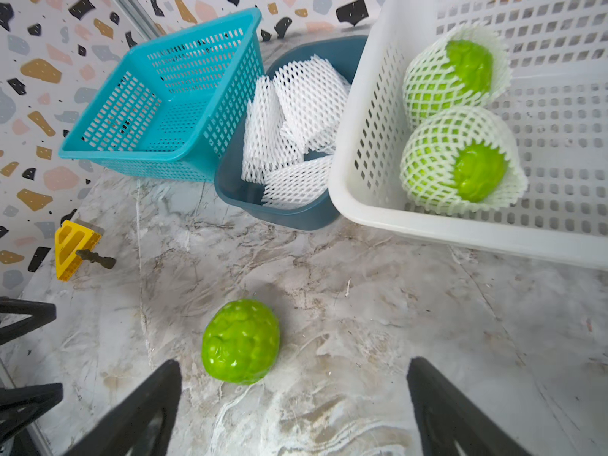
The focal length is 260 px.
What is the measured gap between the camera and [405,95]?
0.268 m

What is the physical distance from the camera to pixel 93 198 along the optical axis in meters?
0.534

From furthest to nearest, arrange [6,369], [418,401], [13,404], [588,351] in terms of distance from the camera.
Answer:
[6,369]
[588,351]
[13,404]
[418,401]

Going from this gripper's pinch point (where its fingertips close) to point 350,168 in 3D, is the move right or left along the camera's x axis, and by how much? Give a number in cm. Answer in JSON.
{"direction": "right", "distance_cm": 3.9}

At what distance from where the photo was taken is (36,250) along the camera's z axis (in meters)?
0.556

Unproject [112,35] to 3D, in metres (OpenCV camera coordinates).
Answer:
(-0.461, -0.433, 0.595)

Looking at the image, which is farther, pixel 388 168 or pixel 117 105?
pixel 117 105

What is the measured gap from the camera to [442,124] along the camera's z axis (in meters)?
0.204

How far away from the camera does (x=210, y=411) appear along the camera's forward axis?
0.264m

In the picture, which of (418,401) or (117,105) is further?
(117,105)

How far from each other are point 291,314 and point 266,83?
26.3 centimetres

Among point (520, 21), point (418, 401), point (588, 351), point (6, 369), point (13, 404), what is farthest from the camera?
point (6, 369)

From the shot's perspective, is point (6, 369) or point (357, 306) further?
point (6, 369)

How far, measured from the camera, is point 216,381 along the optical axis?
27.5cm

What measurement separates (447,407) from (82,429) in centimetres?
44.0

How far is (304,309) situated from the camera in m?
0.273

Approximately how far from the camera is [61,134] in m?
0.555

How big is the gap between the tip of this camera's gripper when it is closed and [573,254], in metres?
0.142

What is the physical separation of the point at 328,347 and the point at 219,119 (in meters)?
0.281

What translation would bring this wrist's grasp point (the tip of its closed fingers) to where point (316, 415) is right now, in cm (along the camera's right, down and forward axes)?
(1.4, 10.6, 13.5)

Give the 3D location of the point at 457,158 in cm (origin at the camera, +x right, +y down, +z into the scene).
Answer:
(10.9, -4.6, 18.6)

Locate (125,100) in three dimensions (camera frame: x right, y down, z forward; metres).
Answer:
(-0.366, -0.243, 0.509)

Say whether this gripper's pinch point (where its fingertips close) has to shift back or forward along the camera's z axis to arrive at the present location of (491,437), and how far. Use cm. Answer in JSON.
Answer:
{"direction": "back", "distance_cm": 3.3}

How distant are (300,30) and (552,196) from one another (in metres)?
0.508

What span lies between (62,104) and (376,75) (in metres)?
0.691

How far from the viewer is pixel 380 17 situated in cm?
25.4

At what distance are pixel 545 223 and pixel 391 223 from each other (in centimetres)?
15.6
